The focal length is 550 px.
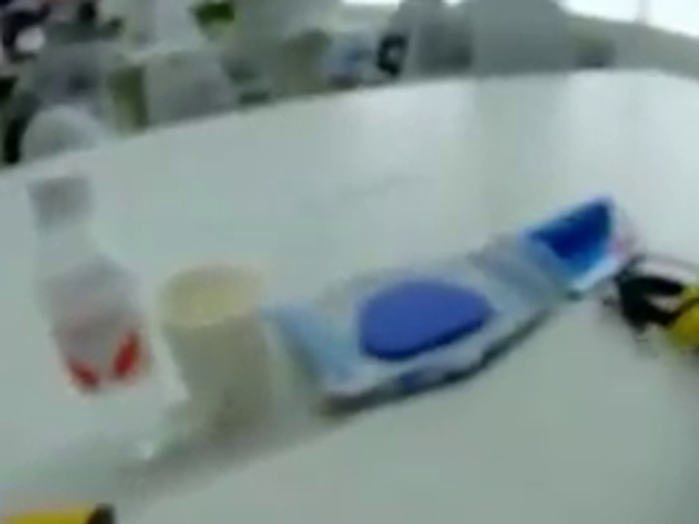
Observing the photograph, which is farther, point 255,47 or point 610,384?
point 255,47

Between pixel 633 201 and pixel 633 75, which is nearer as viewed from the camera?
pixel 633 201

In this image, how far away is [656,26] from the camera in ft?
7.006

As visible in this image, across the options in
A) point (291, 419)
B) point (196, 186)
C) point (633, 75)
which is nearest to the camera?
point (291, 419)

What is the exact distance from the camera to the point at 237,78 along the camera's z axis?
118.49 inches

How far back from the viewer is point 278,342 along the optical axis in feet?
1.314

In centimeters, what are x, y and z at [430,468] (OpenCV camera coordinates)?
(4.4, 11.6, 29.0)

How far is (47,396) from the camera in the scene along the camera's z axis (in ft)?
1.170

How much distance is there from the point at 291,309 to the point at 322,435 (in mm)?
123

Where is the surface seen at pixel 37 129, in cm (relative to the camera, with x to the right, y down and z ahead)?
(-142.9, -60.0, 213.7)

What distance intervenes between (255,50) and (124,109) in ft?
2.708

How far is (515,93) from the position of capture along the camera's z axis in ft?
4.187

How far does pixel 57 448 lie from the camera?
1.020ft

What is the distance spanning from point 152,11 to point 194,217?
5002mm

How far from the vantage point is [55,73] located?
2695 mm

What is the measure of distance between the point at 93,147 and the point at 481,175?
0.782 metres

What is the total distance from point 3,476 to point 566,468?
35.5cm

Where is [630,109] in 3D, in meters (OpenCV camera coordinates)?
(0.669, -0.380, 1.161)

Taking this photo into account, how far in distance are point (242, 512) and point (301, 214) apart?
1.319ft

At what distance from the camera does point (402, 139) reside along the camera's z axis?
893mm

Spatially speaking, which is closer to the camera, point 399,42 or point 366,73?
point 399,42

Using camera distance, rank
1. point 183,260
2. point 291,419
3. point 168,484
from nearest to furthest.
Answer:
point 168,484 → point 291,419 → point 183,260

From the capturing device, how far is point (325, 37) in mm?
3083
